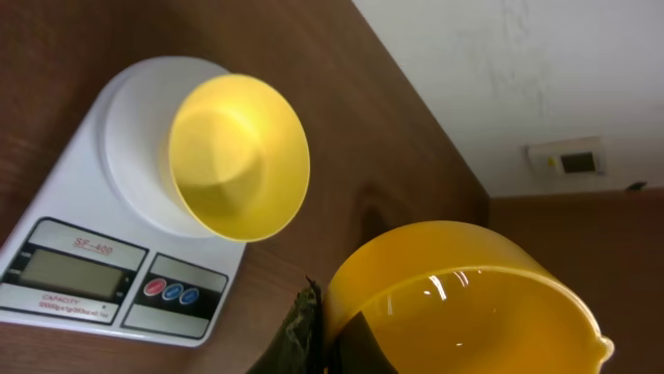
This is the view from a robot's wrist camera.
Query: Robot self-check: advance 5 centimetres in gripper direction; still short of the scale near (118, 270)?
Result: Yes.
Query: Sideways move to line up with the scale, please. Answer in cm.
Result: 14.8 centimetres to the left, roughly.
Query: distance left right from fingers to the bright yellow scoop near (239, 151) in cm?
Result: Should be 7.9 centimetres to the left.
